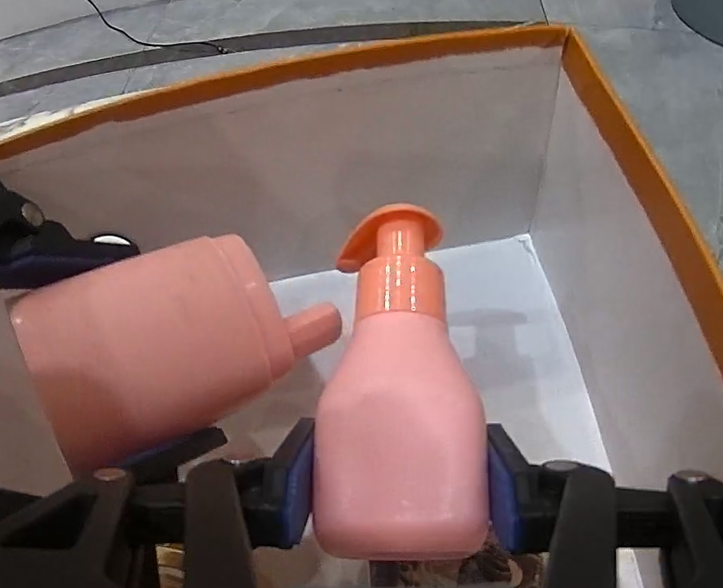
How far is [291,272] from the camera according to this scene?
256 mm

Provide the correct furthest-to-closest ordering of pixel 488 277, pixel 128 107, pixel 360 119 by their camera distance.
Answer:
pixel 488 277
pixel 360 119
pixel 128 107

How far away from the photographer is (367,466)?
11.0cm

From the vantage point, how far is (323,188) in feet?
0.707

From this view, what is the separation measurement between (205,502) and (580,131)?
15.8cm

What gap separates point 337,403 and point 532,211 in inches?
6.23

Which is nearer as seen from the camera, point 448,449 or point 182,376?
point 448,449

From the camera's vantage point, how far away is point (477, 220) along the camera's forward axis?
0.247 m

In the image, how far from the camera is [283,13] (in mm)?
1076

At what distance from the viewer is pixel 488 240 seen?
0.856 feet

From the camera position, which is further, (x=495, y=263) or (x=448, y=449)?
(x=495, y=263)

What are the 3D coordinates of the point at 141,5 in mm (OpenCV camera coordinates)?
(-499, -639, 1163)

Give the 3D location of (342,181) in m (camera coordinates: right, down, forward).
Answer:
(-0.007, -0.041, 0.215)

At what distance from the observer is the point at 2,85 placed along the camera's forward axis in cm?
110.9

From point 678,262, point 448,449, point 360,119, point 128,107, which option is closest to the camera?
point 448,449

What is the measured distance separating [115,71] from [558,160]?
3.568 ft

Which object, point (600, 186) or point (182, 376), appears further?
point (600, 186)

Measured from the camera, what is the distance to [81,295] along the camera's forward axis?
14.5 centimetres

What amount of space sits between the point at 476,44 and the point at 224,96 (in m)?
0.079

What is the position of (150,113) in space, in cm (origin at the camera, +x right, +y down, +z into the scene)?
(-6.6, -5.6, 17.2)

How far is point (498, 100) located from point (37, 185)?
0.161 metres

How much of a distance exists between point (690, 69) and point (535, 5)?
0.318 meters

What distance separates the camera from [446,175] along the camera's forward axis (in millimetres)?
219
